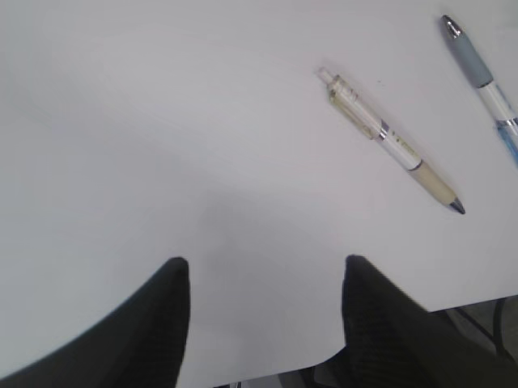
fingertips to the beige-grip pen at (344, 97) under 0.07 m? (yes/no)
no
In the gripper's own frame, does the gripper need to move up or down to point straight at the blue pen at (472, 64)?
up
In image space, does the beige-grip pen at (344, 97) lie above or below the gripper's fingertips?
above
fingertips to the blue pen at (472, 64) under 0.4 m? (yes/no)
yes
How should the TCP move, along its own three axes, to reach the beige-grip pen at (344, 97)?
right by 0.053 m, up by 0.029 m and forward by 0.166 m
